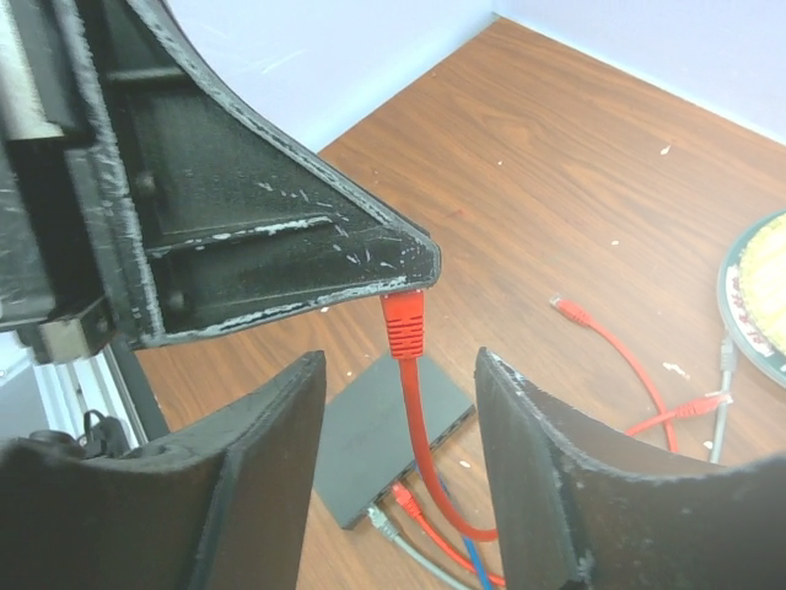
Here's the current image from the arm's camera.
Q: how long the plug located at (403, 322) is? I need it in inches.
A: Around 0.8 inches, longest side.
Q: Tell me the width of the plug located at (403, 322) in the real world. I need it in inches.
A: Approximately 0.5 inches.
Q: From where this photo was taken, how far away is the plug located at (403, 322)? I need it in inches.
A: 5.9 inches or so.
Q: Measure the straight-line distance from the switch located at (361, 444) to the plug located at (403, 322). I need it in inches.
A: Around 12.7 inches, point to point.
